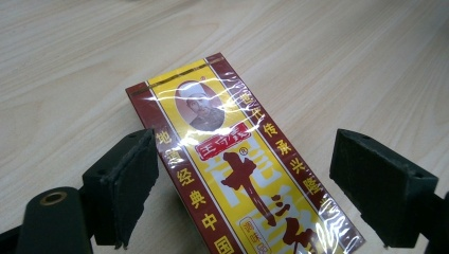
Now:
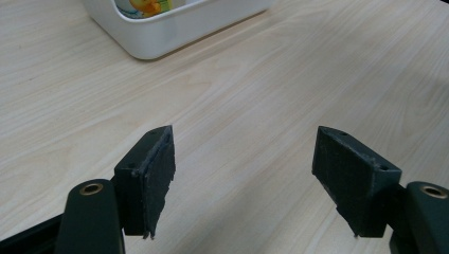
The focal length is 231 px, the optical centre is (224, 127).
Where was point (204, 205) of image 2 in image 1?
hidden
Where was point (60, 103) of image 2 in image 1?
[27, 46]
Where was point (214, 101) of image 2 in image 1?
[223, 46]
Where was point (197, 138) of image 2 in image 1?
hidden
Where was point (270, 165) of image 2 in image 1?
[294, 124]
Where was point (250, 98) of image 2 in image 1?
[267, 44]
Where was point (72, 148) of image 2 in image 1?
[44, 102]
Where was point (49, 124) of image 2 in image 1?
[13, 72]
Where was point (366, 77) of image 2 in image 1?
[409, 21]
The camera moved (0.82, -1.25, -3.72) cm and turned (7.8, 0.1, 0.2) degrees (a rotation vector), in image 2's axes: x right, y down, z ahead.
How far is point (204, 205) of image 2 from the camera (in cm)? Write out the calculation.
Match in image 1: hidden, so can't triangulate
Estimated depth ≈ 16.1 cm
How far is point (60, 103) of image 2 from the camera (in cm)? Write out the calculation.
Match in image 1: (27, 46)
Lens distortion: small
Without the rotation = (27, 46) rotated by (-7.8, -0.1, -0.2) degrees = (33, 80)
Shift in x = 33 − 60 = -27 px
Pixels from centre = 33 − 224 = -191 px
Depth = (focal length × move right − pixels from centre × move ahead) / shift = (231 × 0.82 − (-191) × (-3.72)) / (-27) = (189.42 − 710.52) / (-27) = -521.1 / (-27) = 19.3 cm
